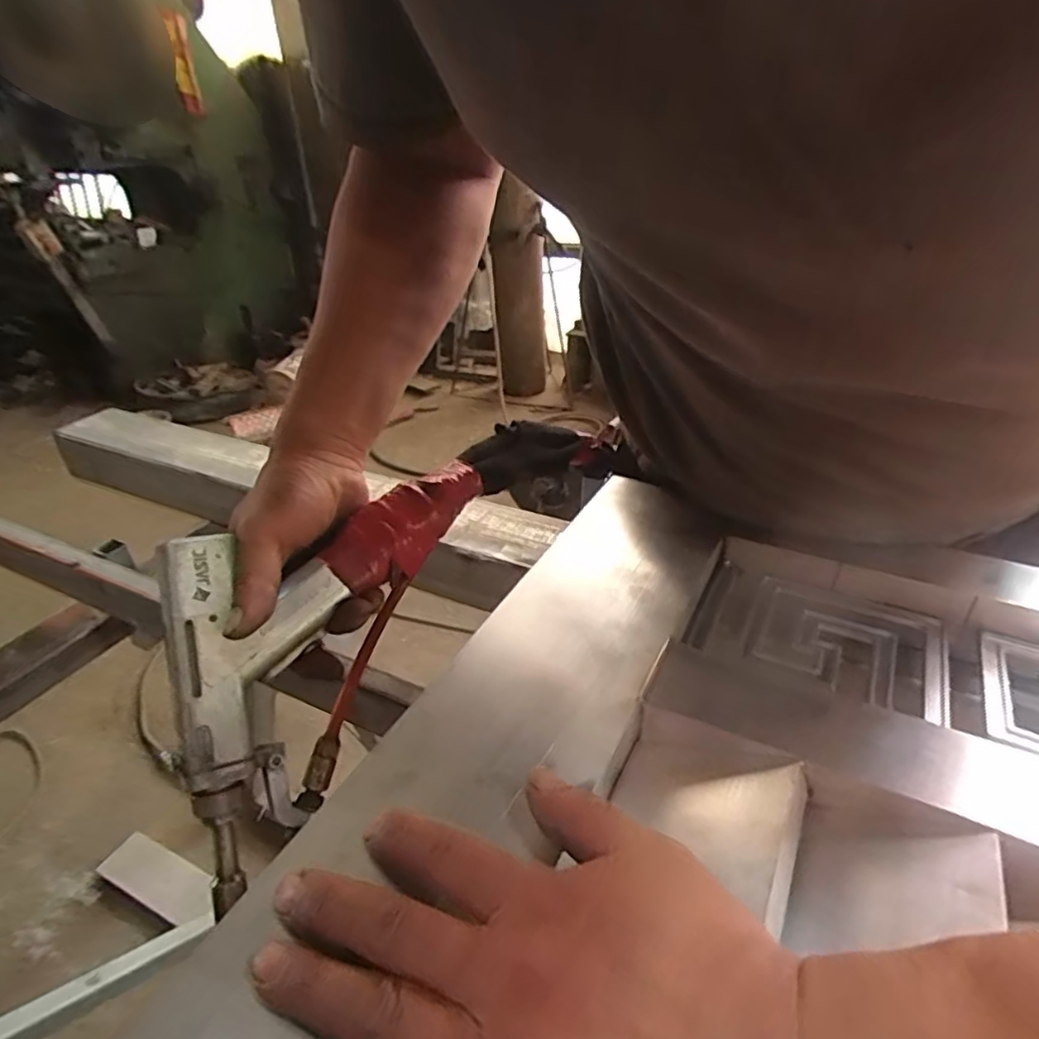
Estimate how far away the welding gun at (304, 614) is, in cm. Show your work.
Edges: (617, 449), (214, 911)
Actual size ≈ 39.9 cm
Apparent size = sqrt((617 - 214)^2 + (911 - 449)^2) = 613 px
Focal length ≈ 650 px
Depth = focal length * actual size / apparent size = 650 * 39.9 / 613 = 42.3 cm
